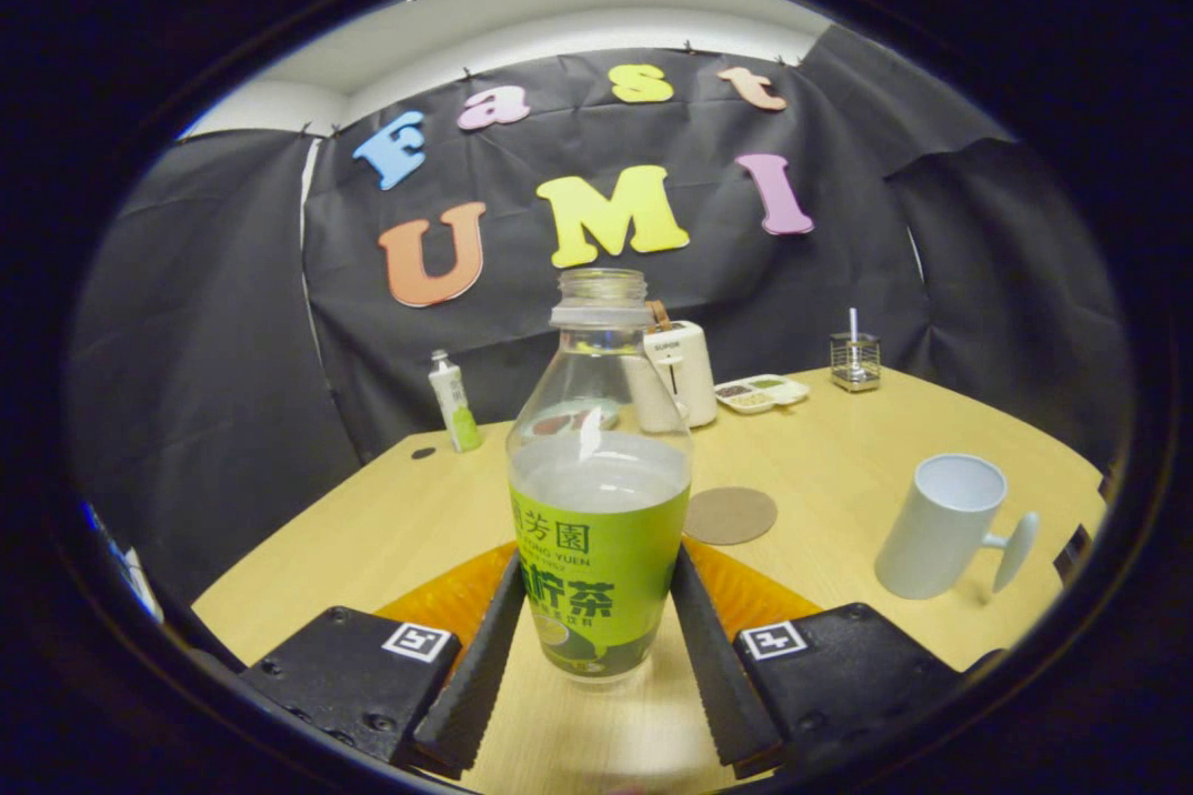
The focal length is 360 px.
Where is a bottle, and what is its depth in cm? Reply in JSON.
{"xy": [599, 438], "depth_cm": 9.7}
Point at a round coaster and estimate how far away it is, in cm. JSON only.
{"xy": [732, 513], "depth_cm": 30.7}
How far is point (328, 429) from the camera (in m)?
0.720
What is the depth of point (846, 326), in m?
0.766
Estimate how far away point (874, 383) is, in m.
0.503
